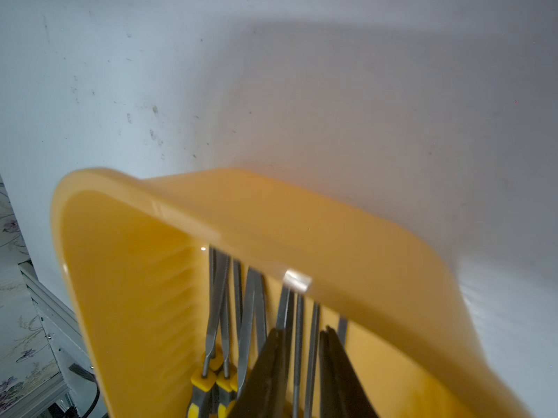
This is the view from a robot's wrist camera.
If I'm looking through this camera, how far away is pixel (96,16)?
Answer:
The camera is 14.4 cm from pixel (96,16).
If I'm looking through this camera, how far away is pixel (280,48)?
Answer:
The camera is 9.5 cm from pixel (280,48).
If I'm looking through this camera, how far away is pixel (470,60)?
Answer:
The camera is 6.7 cm from pixel (470,60).
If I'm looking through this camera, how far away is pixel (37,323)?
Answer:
The camera is 47.4 cm from pixel (37,323).
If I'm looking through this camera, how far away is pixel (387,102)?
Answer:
The camera is 8.2 cm from pixel (387,102).
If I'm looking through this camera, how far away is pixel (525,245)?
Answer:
The camera is 7.4 cm from pixel (525,245).
